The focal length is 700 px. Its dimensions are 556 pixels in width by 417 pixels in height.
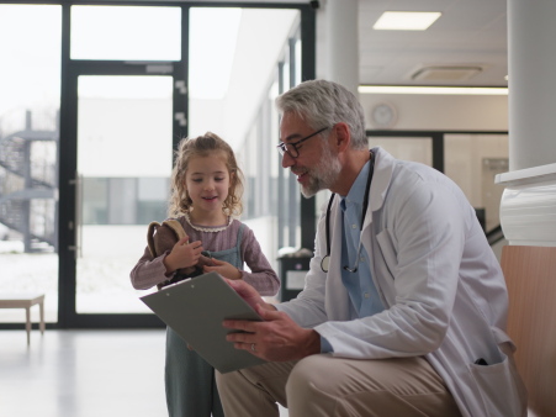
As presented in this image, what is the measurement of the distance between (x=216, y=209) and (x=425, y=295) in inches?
41.0

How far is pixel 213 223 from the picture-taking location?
237 centimetres

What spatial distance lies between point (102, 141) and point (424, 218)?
5181 mm

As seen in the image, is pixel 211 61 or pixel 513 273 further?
pixel 211 61

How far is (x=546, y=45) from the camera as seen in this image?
2.89 m

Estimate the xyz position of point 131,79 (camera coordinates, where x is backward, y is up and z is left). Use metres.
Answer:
(-6.32, 1.18, 1.35)

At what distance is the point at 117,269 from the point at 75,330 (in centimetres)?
64

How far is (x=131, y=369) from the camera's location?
14.0ft

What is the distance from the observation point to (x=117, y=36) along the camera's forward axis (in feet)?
20.8

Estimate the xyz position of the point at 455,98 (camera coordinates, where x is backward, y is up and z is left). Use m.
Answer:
(-9.95, 1.55, -2.50)

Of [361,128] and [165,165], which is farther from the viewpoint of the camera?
[165,165]

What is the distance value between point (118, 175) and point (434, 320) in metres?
5.18

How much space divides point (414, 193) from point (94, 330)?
16.5 ft

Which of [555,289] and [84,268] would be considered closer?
[555,289]

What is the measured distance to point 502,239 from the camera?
9514 mm

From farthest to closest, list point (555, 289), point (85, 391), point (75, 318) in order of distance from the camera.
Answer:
1. point (75, 318)
2. point (85, 391)
3. point (555, 289)

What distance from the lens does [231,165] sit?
239cm

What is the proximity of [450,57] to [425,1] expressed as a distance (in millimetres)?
2176

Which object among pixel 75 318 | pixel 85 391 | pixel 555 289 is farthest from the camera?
pixel 75 318

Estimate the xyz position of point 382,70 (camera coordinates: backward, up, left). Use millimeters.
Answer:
(-8902, 1743, -1325)

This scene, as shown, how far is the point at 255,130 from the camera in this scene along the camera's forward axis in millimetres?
7256

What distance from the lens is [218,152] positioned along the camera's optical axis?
7.63 ft

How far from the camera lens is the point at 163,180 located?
21.0 ft
